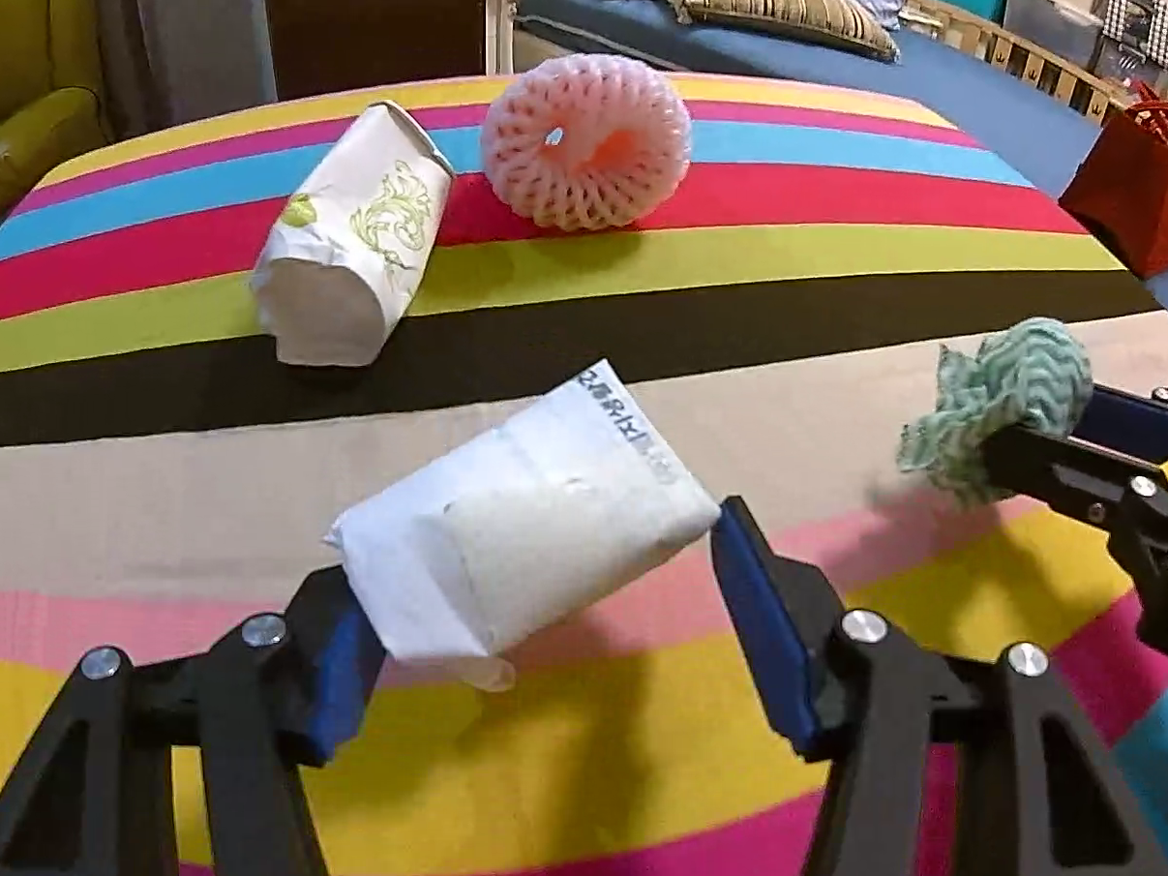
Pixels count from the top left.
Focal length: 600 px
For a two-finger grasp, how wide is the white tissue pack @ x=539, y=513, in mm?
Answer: 35
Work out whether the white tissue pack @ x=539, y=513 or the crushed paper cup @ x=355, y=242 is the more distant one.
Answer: crushed paper cup
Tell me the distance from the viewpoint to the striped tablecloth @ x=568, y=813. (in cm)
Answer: 9.7
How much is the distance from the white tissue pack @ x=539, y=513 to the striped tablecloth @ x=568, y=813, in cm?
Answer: 6.8
